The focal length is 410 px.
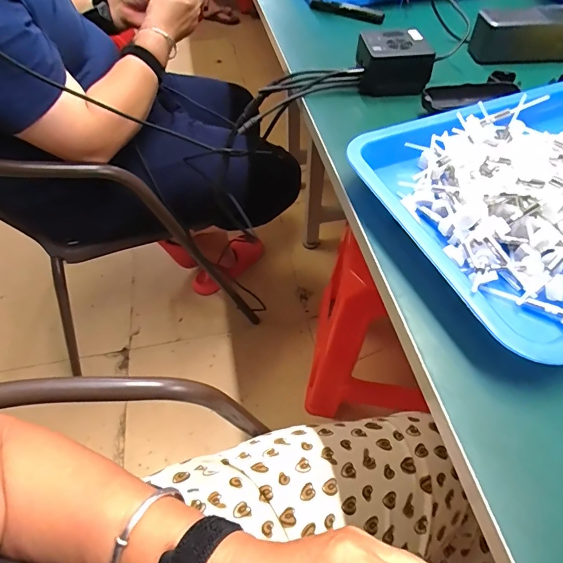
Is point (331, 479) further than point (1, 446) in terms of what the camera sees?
Yes

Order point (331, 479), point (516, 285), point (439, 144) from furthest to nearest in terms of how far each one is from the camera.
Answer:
1. point (331, 479)
2. point (439, 144)
3. point (516, 285)

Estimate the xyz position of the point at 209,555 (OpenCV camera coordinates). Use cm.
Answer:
(-4.2, 16.0, 23.8)

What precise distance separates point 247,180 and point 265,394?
569 millimetres

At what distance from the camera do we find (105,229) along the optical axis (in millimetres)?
825

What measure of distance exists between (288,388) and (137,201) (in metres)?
0.611

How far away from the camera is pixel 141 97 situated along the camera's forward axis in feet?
2.103

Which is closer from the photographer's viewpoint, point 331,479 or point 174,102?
point 331,479

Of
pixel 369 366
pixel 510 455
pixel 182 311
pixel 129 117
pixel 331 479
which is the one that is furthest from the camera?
pixel 182 311

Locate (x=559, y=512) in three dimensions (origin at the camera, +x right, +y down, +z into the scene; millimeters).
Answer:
(159, 132, 233)

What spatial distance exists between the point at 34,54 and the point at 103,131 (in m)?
0.124

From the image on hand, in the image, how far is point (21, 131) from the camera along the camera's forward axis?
58.0 centimetres

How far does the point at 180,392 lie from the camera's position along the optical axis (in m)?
0.426

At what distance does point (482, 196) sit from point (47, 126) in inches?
23.18

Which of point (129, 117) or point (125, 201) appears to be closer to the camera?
point (129, 117)

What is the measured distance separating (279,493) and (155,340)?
0.839 metres

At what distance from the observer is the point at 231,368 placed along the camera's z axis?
3.740 ft

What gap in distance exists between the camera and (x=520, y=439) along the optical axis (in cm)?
25.4

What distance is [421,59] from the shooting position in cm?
47.7

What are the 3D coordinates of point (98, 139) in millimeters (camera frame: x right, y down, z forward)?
(-286, -222, 640)

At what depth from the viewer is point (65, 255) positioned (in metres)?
0.869

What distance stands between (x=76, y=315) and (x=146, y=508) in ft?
3.835

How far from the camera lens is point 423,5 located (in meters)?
0.663
